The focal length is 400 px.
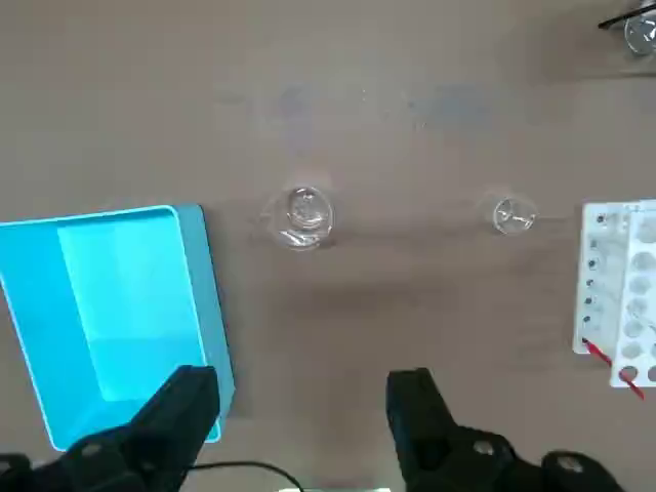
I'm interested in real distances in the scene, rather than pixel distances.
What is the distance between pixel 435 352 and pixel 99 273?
516 millimetres

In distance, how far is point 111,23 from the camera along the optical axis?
510mm

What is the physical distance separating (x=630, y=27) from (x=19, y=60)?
0.78 m

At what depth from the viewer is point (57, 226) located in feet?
1.89

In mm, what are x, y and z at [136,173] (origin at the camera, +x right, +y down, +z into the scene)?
(-273, -107, 553)

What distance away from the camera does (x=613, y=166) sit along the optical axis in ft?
1.71

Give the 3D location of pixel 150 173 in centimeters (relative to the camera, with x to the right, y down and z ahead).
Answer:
(-25.3, -10.7, 55.2)

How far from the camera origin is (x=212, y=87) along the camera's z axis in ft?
1.71

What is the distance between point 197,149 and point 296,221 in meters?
0.17

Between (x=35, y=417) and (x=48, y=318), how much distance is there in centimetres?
23.0

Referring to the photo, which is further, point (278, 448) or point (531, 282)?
point (278, 448)

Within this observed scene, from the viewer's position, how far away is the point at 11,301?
0.50 metres

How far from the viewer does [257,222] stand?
1.839 ft

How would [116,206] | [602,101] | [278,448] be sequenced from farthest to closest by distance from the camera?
[278,448] → [116,206] → [602,101]

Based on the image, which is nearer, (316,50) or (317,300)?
(316,50)

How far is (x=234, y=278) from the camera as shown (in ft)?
1.91

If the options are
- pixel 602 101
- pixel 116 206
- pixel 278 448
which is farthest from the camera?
pixel 278 448

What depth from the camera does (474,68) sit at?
50.2cm

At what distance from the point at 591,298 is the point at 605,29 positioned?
35.0 cm

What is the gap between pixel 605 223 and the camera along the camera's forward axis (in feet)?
1.74

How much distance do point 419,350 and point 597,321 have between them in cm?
25.2

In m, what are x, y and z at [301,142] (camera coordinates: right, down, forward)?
(-0.039, -0.144, 0.533)
